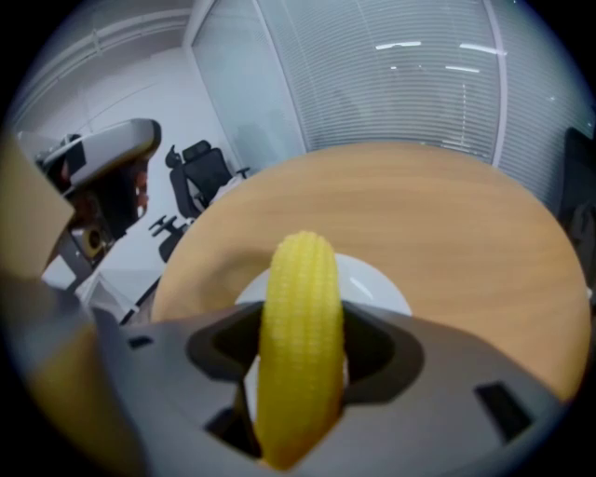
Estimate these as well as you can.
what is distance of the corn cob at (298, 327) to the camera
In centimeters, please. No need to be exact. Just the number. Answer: 7
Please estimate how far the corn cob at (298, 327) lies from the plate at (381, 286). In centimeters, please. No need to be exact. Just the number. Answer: 8
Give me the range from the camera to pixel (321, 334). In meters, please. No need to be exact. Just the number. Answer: 0.07
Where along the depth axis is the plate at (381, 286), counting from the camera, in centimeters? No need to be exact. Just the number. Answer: 11
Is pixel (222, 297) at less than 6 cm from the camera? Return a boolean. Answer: false
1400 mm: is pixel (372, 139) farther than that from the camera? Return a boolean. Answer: false
